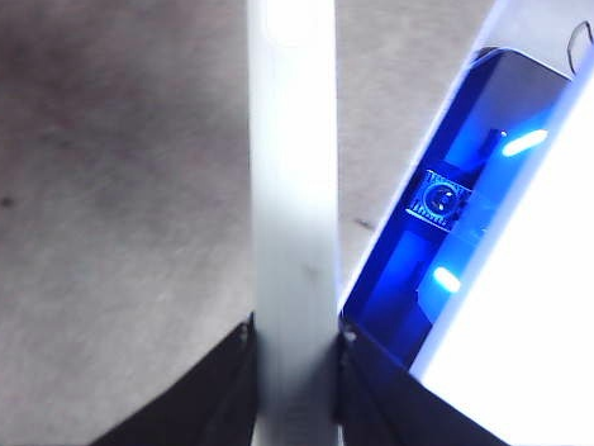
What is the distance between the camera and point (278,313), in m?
0.114 m.

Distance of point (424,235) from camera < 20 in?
No

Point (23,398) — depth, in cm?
The depth is 26.0 cm.

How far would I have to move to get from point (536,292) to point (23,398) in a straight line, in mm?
About 236 mm apart.

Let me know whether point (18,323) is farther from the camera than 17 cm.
Yes

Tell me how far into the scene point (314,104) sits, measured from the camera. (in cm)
Depth: 11.2 cm.

